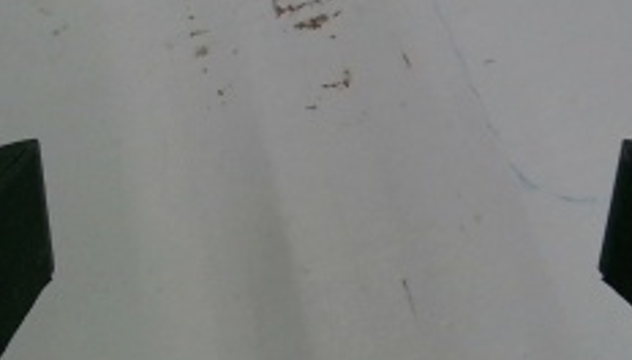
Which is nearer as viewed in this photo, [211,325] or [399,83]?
[211,325]

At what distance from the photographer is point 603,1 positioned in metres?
0.299

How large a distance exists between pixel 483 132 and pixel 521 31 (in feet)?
0.193

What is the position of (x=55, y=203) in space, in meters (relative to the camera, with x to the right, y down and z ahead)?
(-0.109, 0.010, 0.241)

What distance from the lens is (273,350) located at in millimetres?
234

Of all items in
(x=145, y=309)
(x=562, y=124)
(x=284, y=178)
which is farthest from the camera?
(x=562, y=124)

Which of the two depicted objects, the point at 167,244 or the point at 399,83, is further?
the point at 399,83

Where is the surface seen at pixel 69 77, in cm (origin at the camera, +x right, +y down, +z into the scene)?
(-11.2, -4.6, 25.7)

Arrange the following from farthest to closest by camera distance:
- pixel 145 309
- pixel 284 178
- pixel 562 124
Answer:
pixel 562 124 → pixel 284 178 → pixel 145 309

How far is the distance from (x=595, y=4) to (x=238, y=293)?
0.223 m

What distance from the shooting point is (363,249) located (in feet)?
0.819

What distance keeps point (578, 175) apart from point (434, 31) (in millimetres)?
91

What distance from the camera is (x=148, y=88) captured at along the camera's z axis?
260 mm

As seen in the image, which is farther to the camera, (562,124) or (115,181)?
(562,124)

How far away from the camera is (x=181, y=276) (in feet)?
0.781

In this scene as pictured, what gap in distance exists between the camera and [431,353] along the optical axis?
0.240 meters

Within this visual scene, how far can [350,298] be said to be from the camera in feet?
0.798

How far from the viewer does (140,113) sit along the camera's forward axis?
25.6cm

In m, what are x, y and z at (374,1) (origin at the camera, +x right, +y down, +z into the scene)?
(0.028, -0.087, 0.285)

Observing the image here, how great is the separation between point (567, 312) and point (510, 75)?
0.350 feet

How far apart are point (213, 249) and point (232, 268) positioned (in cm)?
1.1

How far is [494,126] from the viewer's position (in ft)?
0.893

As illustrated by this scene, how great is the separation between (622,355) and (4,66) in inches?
11.32
